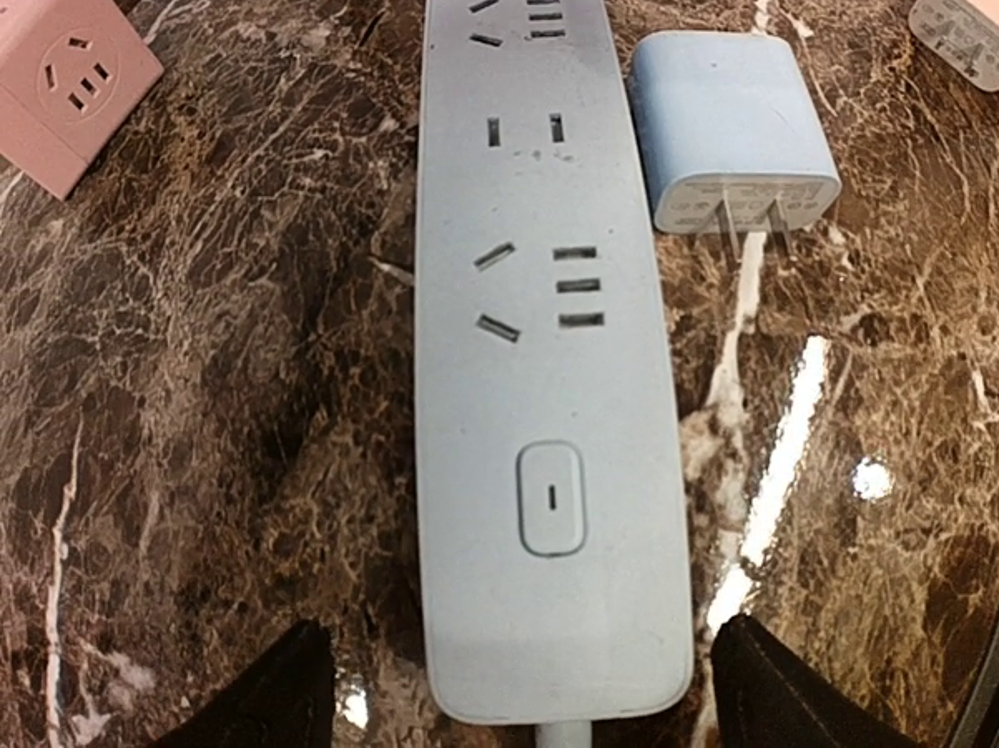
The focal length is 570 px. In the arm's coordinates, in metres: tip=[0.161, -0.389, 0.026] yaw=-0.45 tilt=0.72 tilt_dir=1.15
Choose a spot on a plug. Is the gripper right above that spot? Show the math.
Plug: pixel (733, 142)
Spot straight below the gripper: (531, 653)
Error right in the image ≈ 0.045 m
Error up in the image ≈ 0.096 m
Image right, in the arm's axes = (cos(yaw), sin(yaw)) = (cos(-0.45), sin(-0.45)) = (0.900, -0.435)
Image up, in the arm's axes = (-sin(yaw), cos(yaw)) = (0.435, 0.900)
Move = error right × image right + error up × image up = 0.045 × (0.900, -0.435) + 0.096 × (0.435, 0.900) = (0.082, 0.067) m
Target = tip + move = (0.161, -0.389) + (0.082, 0.067) = (0.243, -0.322) m
Length of the move = √(0.082² + 0.067²) = 0.106 m
Lined up (within 0.02 m)? 0.106 ≥ 0.02, so no
